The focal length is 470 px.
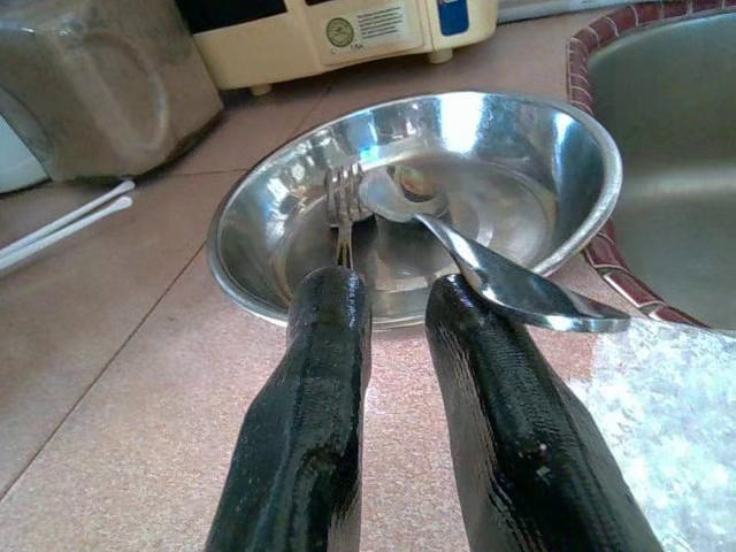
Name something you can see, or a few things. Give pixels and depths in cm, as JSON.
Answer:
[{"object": "fork", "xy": [340, 199], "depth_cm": 22.2}, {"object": "spoon", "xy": [461, 248], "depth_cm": 9.9}]

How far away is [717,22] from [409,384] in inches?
14.07

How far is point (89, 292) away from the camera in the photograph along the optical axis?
248mm

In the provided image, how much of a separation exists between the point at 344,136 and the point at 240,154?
113 millimetres

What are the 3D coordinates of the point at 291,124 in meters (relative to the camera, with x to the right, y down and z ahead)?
(-0.058, -0.109, 0.336)

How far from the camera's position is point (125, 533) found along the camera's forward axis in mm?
143

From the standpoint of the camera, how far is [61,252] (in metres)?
0.287

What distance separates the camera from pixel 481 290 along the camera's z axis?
0.274 feet

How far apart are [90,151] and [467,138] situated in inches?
9.83

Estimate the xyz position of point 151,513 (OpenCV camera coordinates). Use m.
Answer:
(-0.070, 0.076, 0.146)

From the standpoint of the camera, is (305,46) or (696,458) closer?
(696,458)

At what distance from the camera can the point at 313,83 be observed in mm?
384

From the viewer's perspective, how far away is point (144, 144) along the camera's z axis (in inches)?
12.16

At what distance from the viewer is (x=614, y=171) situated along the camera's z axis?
160 mm

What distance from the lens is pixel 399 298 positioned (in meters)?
0.190

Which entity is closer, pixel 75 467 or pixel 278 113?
pixel 75 467

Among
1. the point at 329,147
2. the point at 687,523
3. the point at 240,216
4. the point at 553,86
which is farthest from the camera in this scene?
the point at 553,86

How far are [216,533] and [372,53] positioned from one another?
0.331m
